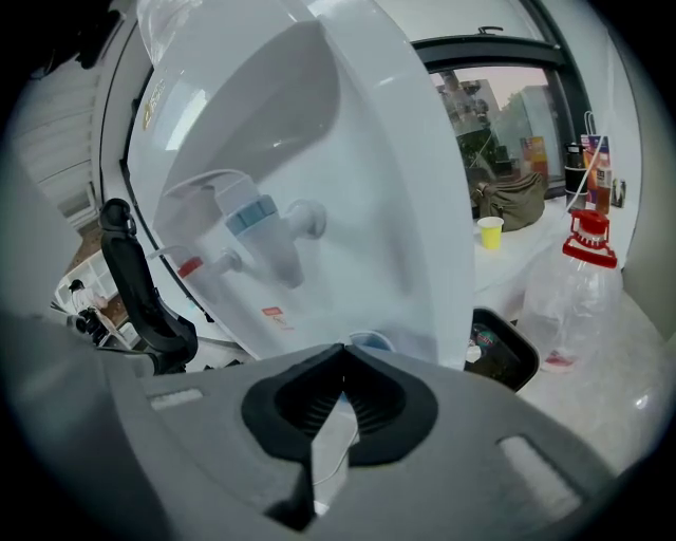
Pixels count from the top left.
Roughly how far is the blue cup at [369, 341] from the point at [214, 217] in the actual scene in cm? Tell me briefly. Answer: Just about 19.8 cm.
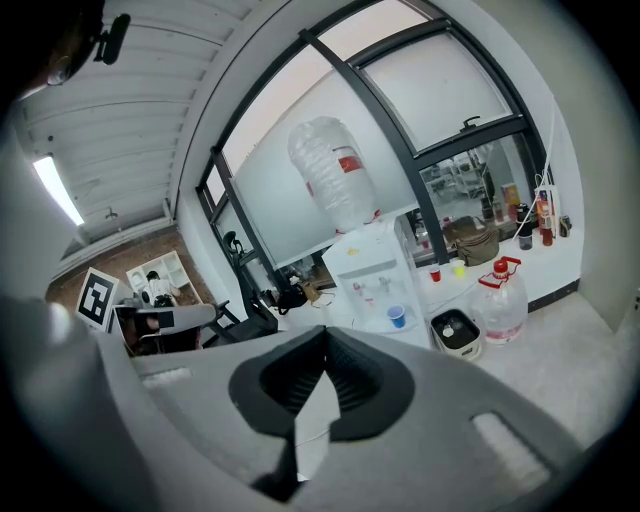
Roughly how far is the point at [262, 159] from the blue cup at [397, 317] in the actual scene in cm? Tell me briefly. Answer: Just about 169.0 cm.
